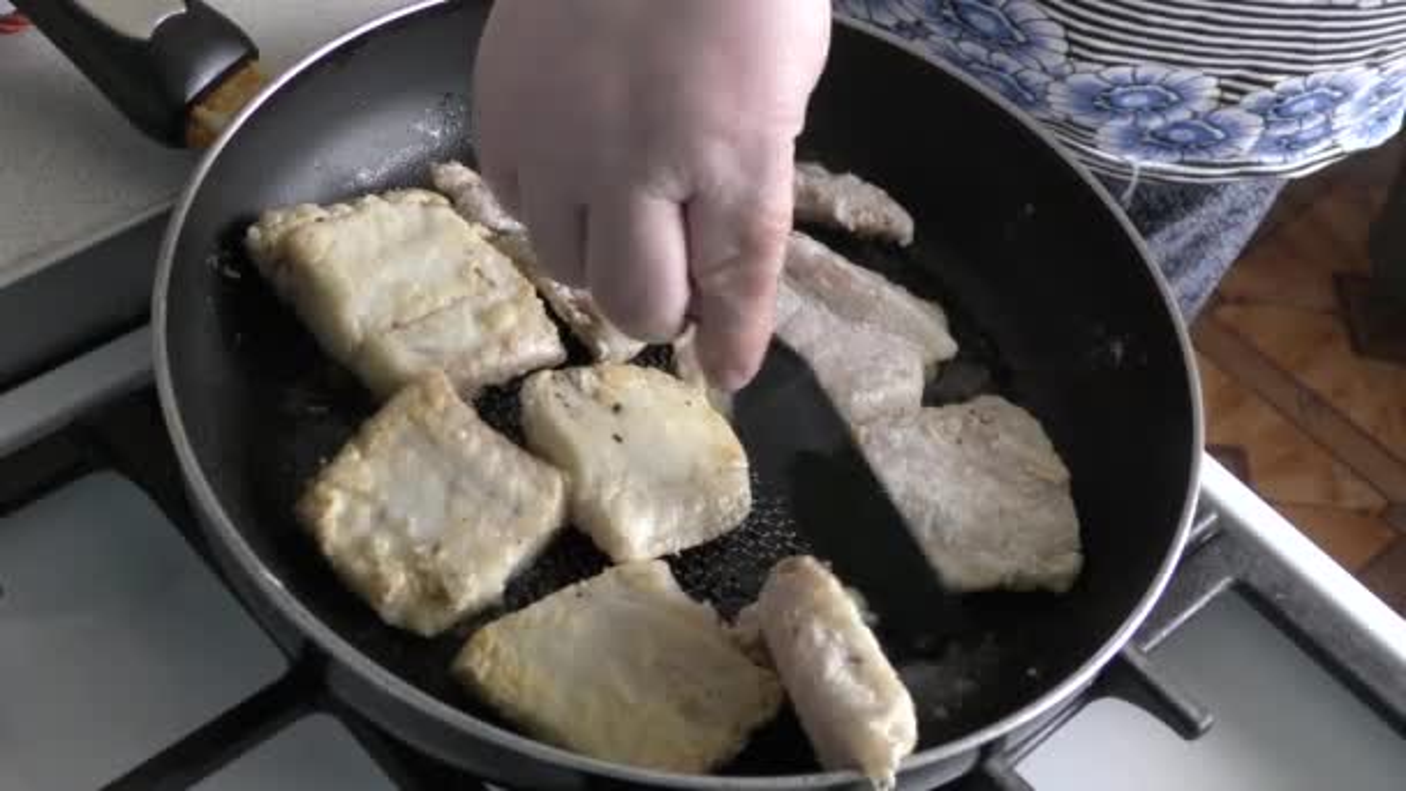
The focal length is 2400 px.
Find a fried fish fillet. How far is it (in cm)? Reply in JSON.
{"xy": [623, 674], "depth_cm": 59.9}
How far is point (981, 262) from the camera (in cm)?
74.7
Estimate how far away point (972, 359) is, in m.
0.72
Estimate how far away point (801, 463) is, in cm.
68.3
